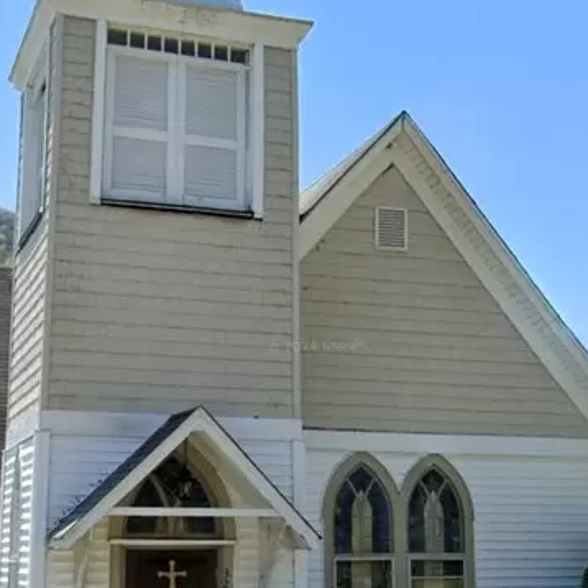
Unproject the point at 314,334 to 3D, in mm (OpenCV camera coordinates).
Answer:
(254, 511, 15217)

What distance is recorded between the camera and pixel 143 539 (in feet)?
42.5

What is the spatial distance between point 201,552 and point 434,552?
338 cm

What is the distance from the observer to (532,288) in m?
16.3

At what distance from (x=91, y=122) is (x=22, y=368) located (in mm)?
3088

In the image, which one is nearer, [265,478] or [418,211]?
[265,478]

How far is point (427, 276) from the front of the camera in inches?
632

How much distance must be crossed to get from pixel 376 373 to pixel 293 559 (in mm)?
2969

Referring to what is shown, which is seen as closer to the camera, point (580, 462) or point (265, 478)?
point (265, 478)

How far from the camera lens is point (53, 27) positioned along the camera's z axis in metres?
13.9

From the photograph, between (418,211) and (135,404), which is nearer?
(135,404)

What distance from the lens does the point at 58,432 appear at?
12.7m

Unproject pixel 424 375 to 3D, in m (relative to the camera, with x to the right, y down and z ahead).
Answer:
(1.69, 1.06, 15.68)

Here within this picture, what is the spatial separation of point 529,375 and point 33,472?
7.04 metres

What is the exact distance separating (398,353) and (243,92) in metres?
3.93

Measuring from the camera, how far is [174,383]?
13456 millimetres

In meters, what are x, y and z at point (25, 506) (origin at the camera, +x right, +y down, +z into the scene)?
(-3.02, 2.39, 13.26)

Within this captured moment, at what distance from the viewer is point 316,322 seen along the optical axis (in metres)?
15.2

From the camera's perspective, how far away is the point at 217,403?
13622 mm

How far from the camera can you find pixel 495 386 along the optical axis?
16.1 m

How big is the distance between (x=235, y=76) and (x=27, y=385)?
4523mm
